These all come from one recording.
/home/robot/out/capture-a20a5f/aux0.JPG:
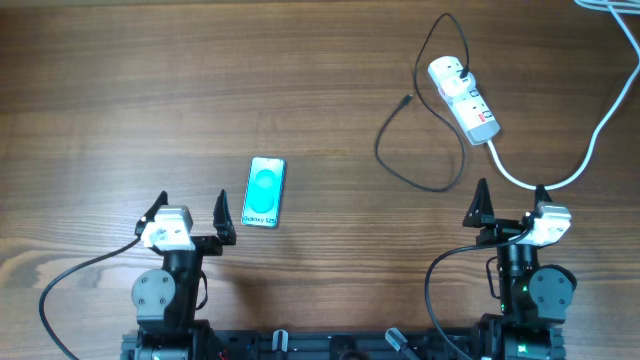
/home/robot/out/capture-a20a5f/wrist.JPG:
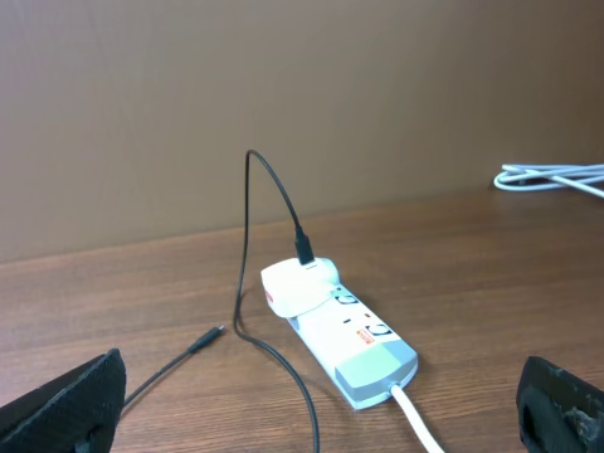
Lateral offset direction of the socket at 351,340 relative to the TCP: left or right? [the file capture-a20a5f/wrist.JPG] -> right
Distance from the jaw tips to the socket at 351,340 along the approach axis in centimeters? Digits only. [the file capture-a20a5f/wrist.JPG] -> 19.5
